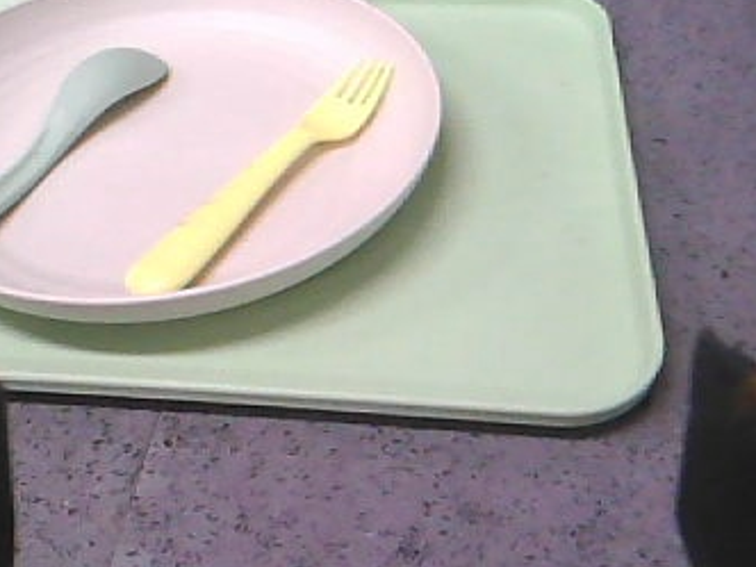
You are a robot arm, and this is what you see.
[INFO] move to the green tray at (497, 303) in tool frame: right by 5.8 cm, then down by 11.8 cm, then forward by 24.7 cm
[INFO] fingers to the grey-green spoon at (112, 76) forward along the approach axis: 36.9 cm
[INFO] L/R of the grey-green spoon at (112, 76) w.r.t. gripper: left
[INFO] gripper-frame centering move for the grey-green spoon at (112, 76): left by 9.4 cm, then down by 7.3 cm
